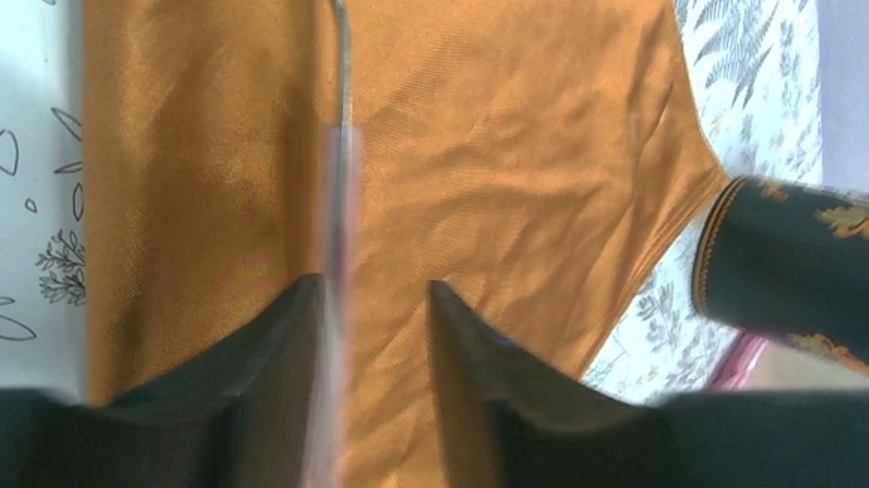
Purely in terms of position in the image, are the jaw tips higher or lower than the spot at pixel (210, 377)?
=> higher
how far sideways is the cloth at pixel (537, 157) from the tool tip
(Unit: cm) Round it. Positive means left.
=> -6
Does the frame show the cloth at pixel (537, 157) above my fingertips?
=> yes
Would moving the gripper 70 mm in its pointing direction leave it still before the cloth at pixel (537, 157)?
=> yes
